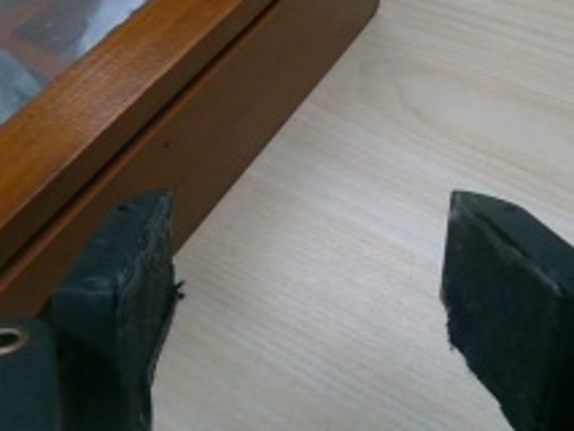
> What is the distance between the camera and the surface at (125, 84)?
~13.7 cm
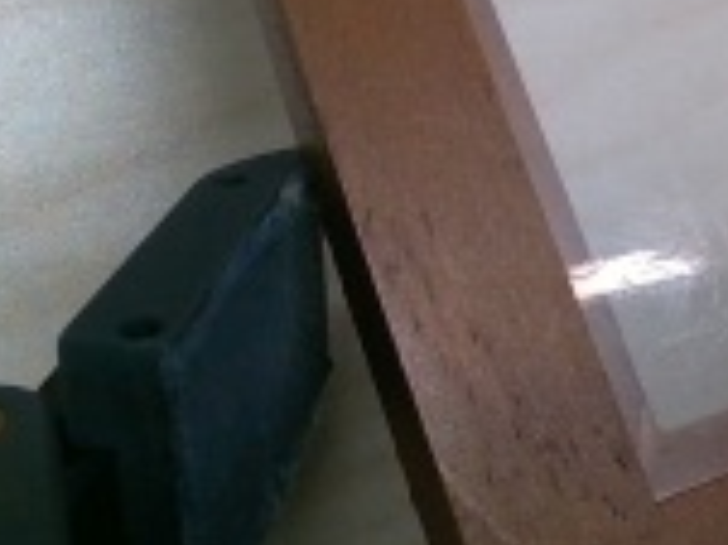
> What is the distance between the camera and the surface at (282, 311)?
~8.4 cm
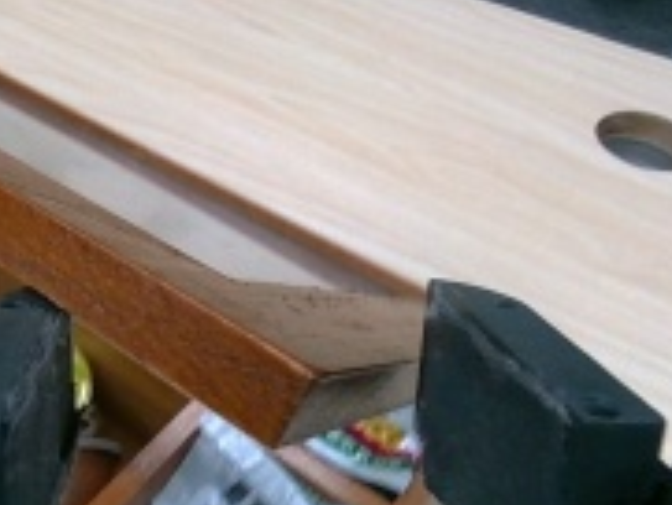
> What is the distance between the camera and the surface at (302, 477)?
~22.4 cm
